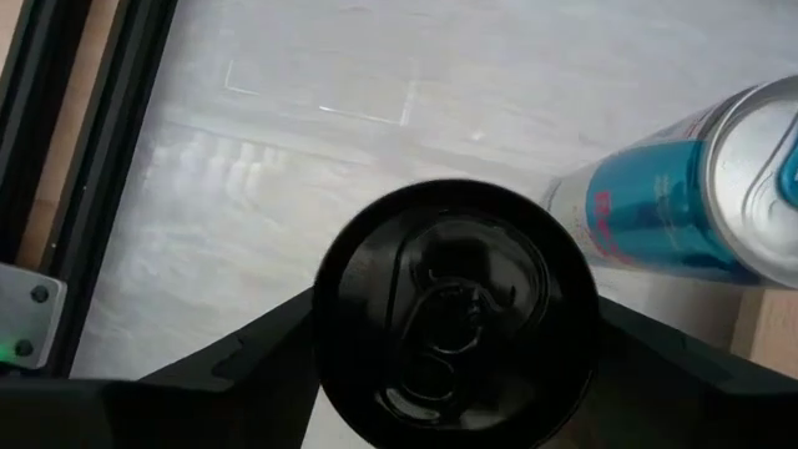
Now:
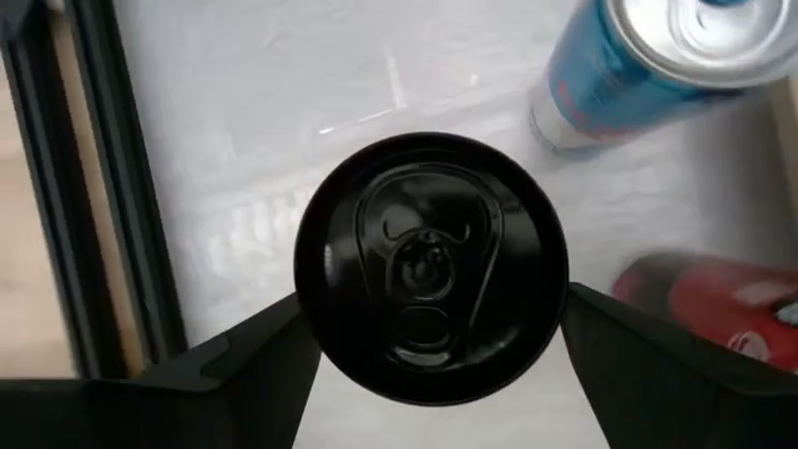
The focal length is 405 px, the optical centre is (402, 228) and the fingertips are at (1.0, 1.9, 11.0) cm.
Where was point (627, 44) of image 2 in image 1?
[707, 198]
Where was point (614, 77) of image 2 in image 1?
[669, 214]
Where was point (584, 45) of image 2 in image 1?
[655, 174]
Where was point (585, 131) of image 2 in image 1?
[596, 242]
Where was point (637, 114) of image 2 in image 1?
[662, 253]
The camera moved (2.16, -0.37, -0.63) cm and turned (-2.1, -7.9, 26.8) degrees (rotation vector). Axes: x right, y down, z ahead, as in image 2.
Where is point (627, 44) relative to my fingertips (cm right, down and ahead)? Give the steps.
Same point in image 1: (707, 198)
Lens distortion: small
With the camera's turn undone = (707, 198) rotated by (2.1, 7.9, -26.8) degrees = (748, 13)
Parallax in x = 748 - 627 = 121 px
Pixels from centre = 748 - 402 = 346 px
Depth = (focal length · move right - pixels from centre · move ahead) / parallax = (405 · 2.16 - 346 · (-0.63)) / 121 = (874.8 - (-217.98)) / 121 = 1092.78 / 121 = 9.0 cm
Right of the camera = (x - centre x) · depth / focal length = (627 - 402) · 9.0 / 405 = 5.0 cm
Down from the camera = (y - centre y) · depth / focal length = (44 - 228) · 9.0 / 405 = -4.1 cm
Offset = (right, down, depth) - fingertips = (5.0, -4.1, 9.0) - (1.0, 1.9, 11.0) = (4.0, -6.0, -2.0) cm
Is that point where the fingertips would close? no
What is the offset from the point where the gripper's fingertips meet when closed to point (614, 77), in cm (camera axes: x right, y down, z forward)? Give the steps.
Same point in image 1: (669, 214)
Lens distortion: small
With the camera's turn undone = (669, 214) rotated by (2.1, 7.9, -26.8) degrees = (714, 51)
Parallax in x = 714 - 614 = 100 px
Pixels from centre = 714 - 402 = 312 px
Depth = (focal length · move right - pixels from centre · move ahead) / parallax = (405 · 2.16 - 312 · (-0.63)) / 100 = (874.8 - (-196.56)) / 100 = 1071.36 / 100 = 10.7 cm
Right of the camera = (x - centre x) · depth / focal length = (614 - 402) · 10.7 / 405 = 5.6 cm
Down from the camera = (y - centre y) · depth / focal length = (77 - 228) · 10.7 / 405 = -4.0 cm
Offset = (right, down, depth) - fingertips = (5.6, -4.0, 10.7) - (1.0, 1.9, 11.0) = (4.6, -5.9, -0.3) cm
Is that point where the fingertips would close? no
